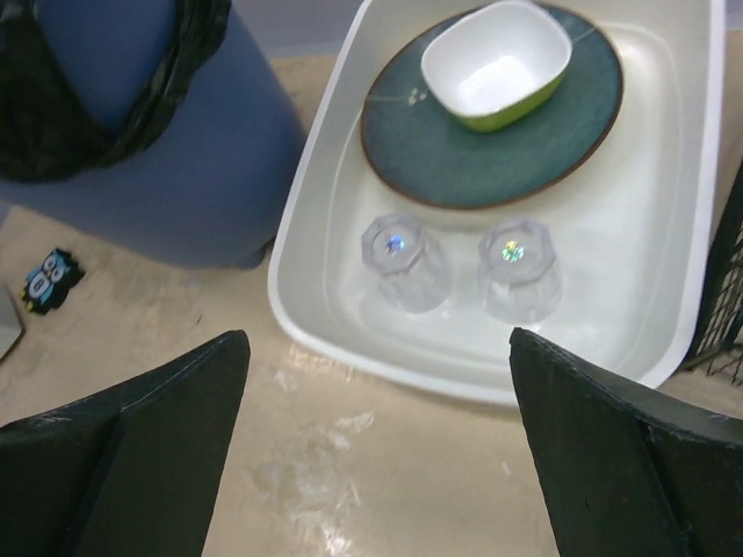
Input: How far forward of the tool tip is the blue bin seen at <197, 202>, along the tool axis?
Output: 17.4 centimetres
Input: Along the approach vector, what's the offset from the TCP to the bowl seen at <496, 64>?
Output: 30.9 centimetres
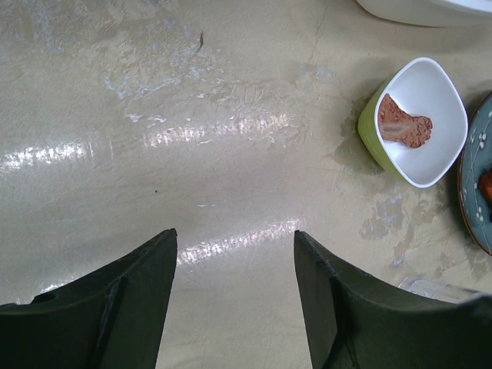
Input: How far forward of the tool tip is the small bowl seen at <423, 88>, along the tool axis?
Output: 17.9 centimetres
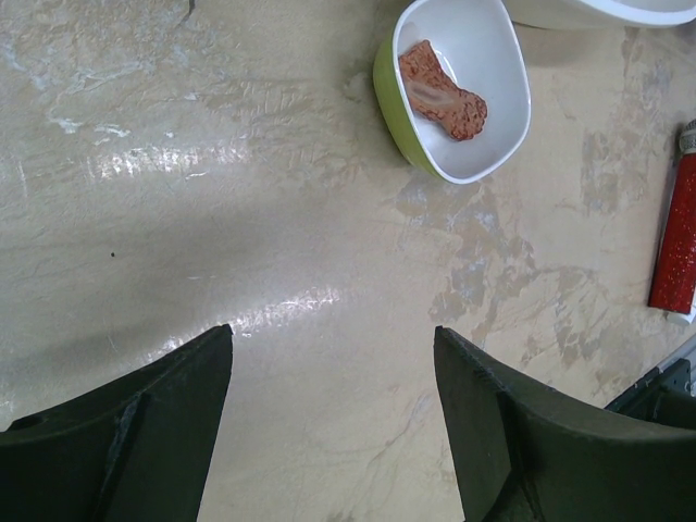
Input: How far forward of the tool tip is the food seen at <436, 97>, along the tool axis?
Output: 16.9 centimetres
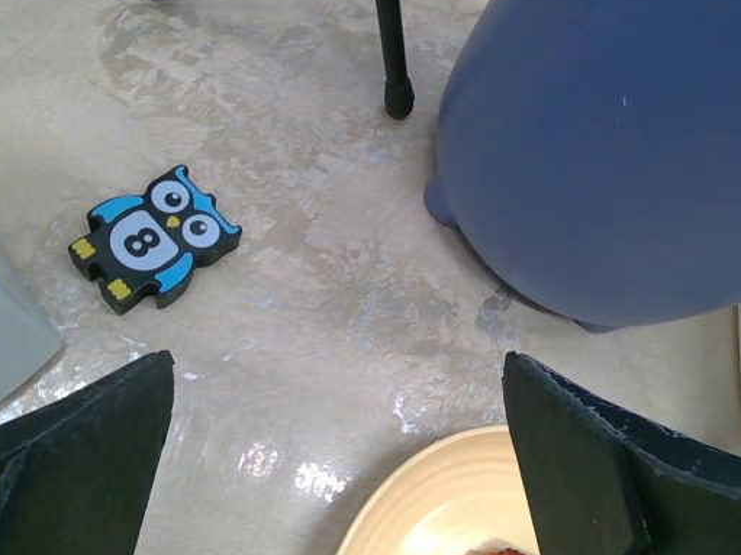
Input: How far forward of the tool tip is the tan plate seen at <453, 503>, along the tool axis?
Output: 1.8 centimetres
